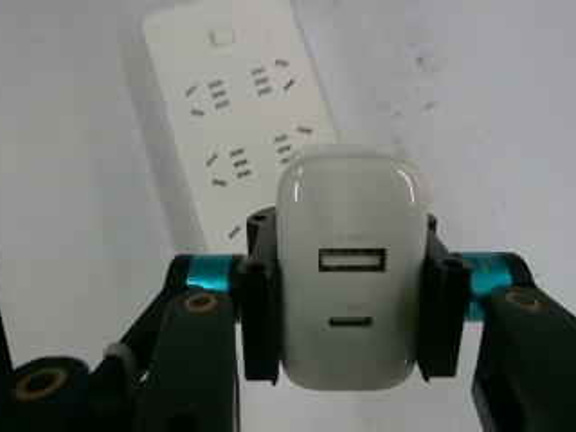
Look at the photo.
Q: Given a 45 mm finger opening, is the white charger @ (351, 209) too wide?
a) Yes b) No
A: b)
Q: To get the power strip to the white charger, which way does it have to go in the frame: down or up?
a) up b) down
A: b)
Q: in this photo, which way does the white charger have to slide to end up at the power strip: right or left?
a) left b) right
A: a)
Q: Compared with the power strip, is the white charger farther from the camera or closer to it?
a) closer b) farther
A: a)
